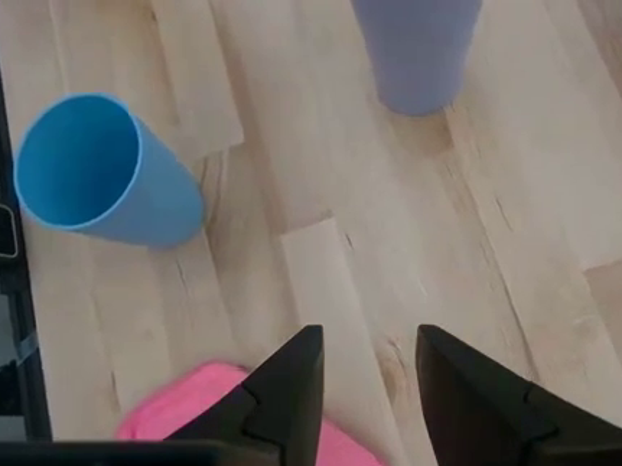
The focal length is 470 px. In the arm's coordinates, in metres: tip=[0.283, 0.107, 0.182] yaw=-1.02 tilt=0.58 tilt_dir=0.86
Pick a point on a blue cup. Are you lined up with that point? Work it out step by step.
Blue cup: at (107, 186)
Going straight down, the gripper lands at: (408, 349)
Error right in the image ≈ -0.199 m
Error up in the image ≈ 0.108 m
Image right, in the arm's axes = (cos(yaw), sin(yaw)) = (cos(-1.02), sin(-1.02)) = (0.523, -0.852)
Image up, in the arm's axes = (-sin(yaw), cos(yaw)) = (0.852, 0.523)
Move = error right × image right + error up × image up = -0.199 × (0.523, -0.852) + 0.108 × (0.852, 0.523) = (-0.012, 0.226) m
New position = tip + move = (0.283, 0.107) + (-0.012, 0.226) = (0.271, 0.333) m
Distance to move = √((-0.012)² + 0.226²) = 0.226 m
Lined up (within 0.02 m)? 0.226 ≥ 0.02, so no
